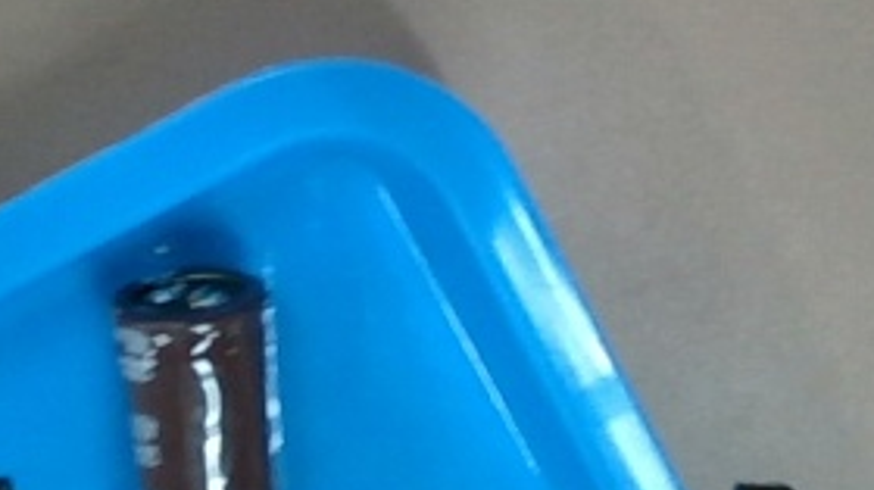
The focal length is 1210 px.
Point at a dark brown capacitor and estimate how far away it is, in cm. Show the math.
Position in the image: (195, 329)
Edge pixels: (136, 451), (273, 440)
Span in the image = √((273 - 136)² + (451 - 440)²) = 137 px
Physical span ≈ 2.5 cm
Distance from the camera = focal length · physical span / span in the image = 1210 · 2.5 / 137 = 22.1 cm
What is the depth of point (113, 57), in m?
0.233
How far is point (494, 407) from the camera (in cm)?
25.5
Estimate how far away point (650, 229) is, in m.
0.254
